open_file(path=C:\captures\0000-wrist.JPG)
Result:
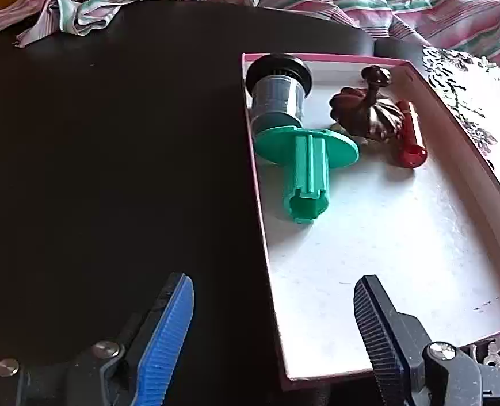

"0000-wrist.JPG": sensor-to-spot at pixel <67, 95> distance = 35.1cm
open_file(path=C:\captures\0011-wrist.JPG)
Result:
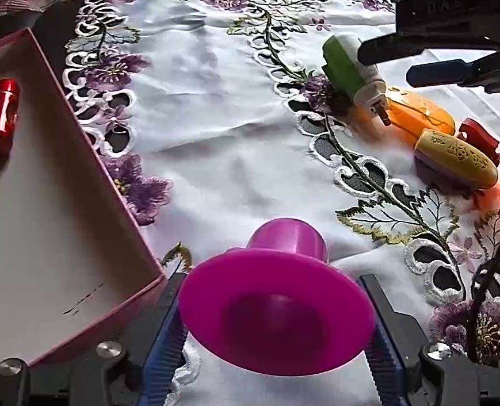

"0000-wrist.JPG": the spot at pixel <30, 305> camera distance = 20.1cm
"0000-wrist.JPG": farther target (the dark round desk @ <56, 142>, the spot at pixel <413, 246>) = The dark round desk @ <56, 142>
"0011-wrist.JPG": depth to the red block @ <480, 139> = 24.4cm
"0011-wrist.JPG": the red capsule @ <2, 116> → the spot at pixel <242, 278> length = 22.3cm
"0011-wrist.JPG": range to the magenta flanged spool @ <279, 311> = 10.1cm
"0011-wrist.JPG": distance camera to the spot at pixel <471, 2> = 12.4cm
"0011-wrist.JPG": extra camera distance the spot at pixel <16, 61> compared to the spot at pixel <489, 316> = 8.9cm
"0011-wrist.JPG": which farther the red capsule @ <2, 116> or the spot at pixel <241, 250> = The red capsule @ <2, 116>
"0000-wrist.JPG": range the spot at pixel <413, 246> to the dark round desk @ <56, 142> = 32.0cm
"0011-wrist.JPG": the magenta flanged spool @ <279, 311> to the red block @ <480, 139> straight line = 24.4cm
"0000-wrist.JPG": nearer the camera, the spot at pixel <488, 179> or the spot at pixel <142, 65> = The spot at pixel <488, 179>
